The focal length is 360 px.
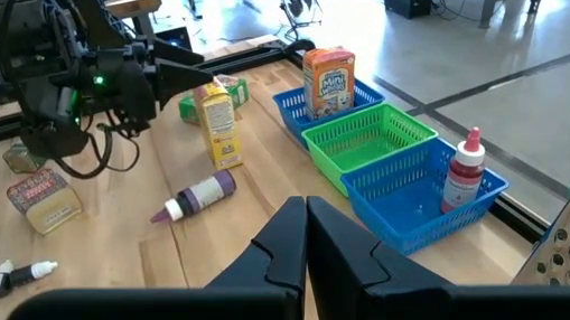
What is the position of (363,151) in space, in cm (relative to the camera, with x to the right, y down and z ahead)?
(11.9, -1.3, 56.0)

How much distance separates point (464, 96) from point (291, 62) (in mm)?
1765

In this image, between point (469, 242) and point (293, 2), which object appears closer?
point (469, 242)

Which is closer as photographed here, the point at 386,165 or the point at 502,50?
the point at 386,165

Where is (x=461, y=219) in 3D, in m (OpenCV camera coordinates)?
(0.194, 0.066, 0.403)

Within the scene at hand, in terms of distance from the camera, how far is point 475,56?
2.661m

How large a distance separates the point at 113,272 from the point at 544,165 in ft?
6.264

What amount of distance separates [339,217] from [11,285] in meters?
0.483

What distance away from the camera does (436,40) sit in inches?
116.40

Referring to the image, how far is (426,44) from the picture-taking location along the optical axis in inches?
114.90

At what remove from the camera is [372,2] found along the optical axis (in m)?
3.897

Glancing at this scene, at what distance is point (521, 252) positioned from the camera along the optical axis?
0.397 m

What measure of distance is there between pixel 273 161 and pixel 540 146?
178.6 cm

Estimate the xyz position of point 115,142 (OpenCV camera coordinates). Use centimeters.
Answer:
(-30.7, -3.2, 65.3)

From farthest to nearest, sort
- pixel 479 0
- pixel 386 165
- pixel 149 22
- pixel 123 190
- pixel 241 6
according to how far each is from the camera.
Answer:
pixel 241 6
pixel 479 0
pixel 149 22
pixel 123 190
pixel 386 165

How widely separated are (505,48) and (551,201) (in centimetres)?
162.9

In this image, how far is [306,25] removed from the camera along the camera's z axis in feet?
11.065

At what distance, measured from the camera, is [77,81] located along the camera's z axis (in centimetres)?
40.4

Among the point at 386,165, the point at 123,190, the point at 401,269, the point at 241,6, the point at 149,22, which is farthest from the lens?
the point at 241,6

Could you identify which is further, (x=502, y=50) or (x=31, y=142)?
(x=502, y=50)

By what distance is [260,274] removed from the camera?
0.205 ft

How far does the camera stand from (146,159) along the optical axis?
602 millimetres

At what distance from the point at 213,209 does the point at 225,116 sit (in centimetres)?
12.9
